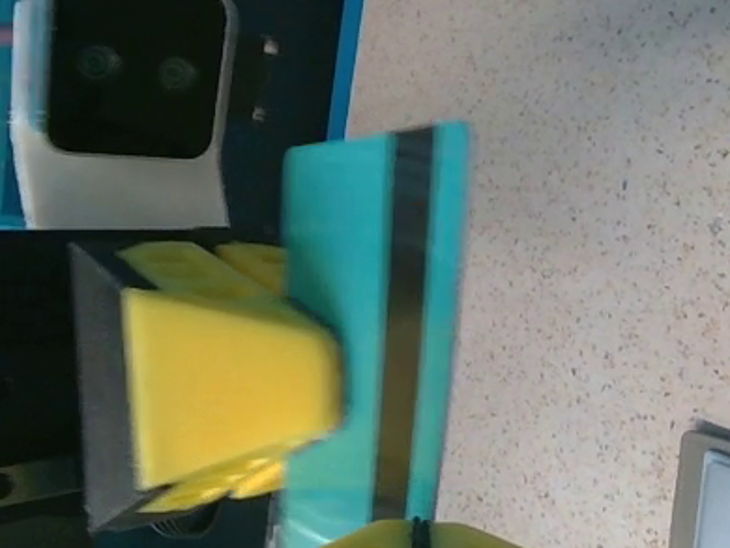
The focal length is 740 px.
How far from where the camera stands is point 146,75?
0.179 meters

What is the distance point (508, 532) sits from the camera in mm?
440

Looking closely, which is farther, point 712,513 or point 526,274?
point 526,274

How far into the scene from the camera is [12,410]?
165 millimetres

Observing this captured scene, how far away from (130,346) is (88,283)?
0.023 metres

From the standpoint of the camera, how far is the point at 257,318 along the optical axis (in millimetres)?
122

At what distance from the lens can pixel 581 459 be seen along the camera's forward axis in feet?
1.276

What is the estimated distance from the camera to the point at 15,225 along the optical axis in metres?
0.705

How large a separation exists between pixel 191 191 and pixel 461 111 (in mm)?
370

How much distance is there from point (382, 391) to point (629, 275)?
285 mm

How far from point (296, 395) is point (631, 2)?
0.345 m

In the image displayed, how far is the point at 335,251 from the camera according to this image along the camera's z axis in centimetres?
12.5

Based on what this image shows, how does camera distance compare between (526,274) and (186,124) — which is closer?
(186,124)

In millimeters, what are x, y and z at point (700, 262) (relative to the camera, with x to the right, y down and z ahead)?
(155, -5, 327)

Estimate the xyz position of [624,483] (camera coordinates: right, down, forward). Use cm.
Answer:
(13.1, 10.6, 35.9)

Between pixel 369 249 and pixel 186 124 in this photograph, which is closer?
pixel 369 249

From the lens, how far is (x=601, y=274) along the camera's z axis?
386mm

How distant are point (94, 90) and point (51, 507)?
0.099 m

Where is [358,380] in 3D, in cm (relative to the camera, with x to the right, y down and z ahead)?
(-0.1, 1.7, 11.9)

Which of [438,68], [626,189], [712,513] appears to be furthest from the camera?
[438,68]

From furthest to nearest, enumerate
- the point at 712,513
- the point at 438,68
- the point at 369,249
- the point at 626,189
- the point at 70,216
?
the point at 438,68 → the point at 626,189 → the point at 712,513 → the point at 70,216 → the point at 369,249

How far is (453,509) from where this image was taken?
496mm

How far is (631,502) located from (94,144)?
11.78 inches
